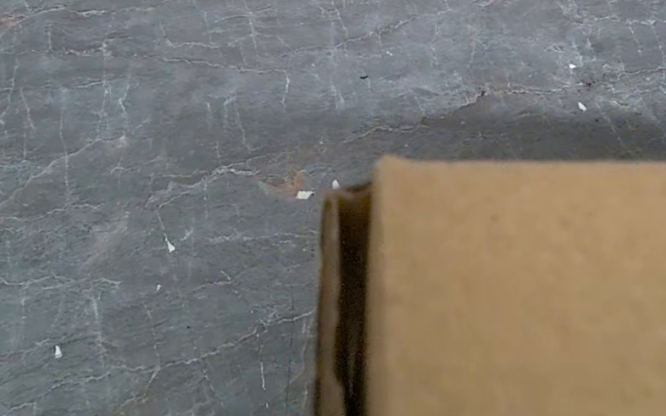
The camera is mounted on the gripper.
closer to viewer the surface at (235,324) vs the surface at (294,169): the surface at (235,324)
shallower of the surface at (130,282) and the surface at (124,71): the surface at (130,282)
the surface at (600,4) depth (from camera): 11.7 inches
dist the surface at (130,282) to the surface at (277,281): 2.3 inches
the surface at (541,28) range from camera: 11.5 inches
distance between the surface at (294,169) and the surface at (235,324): 2.7 inches
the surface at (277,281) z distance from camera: 9.0 inches
